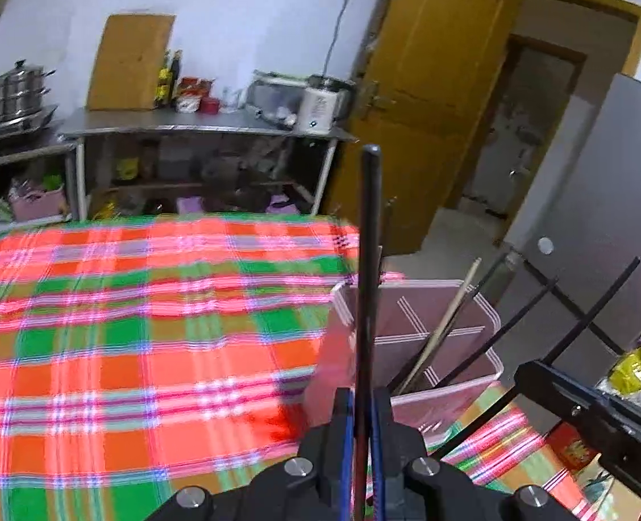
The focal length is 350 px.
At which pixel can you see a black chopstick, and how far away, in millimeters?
[367,269], 71 millimeters

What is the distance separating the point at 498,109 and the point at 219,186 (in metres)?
2.913

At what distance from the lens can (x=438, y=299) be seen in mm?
317

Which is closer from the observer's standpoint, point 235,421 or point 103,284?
point 235,421

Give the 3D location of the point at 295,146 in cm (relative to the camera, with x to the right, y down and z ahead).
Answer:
(-13.8, -58.9, 174.7)

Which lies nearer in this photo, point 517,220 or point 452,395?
point 452,395

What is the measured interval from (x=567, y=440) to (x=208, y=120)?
184.2cm

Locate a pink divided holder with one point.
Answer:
(398, 329)

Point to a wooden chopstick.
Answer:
(450, 323)

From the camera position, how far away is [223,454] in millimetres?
262

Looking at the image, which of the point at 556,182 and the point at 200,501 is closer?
the point at 200,501

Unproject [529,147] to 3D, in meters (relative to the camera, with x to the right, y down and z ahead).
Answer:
(2.339, -1.390, 3.362)

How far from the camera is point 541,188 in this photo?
8.184 ft

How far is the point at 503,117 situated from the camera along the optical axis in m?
3.095

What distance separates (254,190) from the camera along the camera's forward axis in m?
1.521

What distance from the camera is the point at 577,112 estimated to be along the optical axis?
2068mm

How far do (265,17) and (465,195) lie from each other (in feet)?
9.269

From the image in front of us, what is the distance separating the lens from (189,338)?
36.1 centimetres

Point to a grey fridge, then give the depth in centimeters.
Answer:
[620,229], 74.9 centimeters

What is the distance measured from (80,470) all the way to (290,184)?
1627 mm

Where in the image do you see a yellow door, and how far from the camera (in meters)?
[433, 87], 1.551 meters

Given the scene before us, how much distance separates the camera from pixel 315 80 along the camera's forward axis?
1.261 metres
